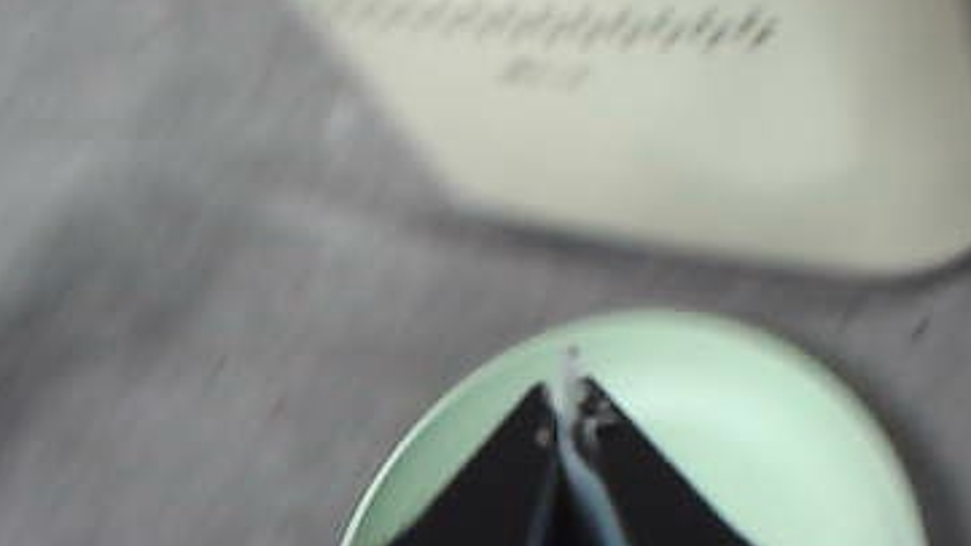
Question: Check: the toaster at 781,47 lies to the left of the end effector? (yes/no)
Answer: No

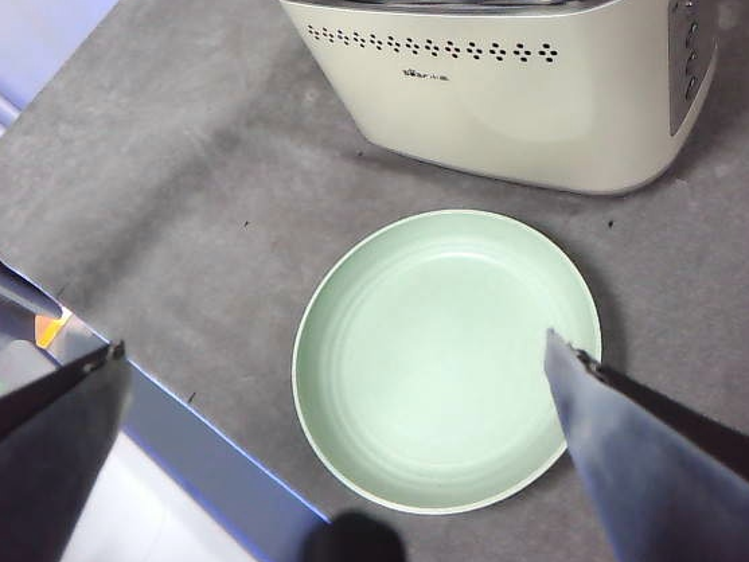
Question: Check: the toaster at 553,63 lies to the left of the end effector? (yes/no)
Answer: No

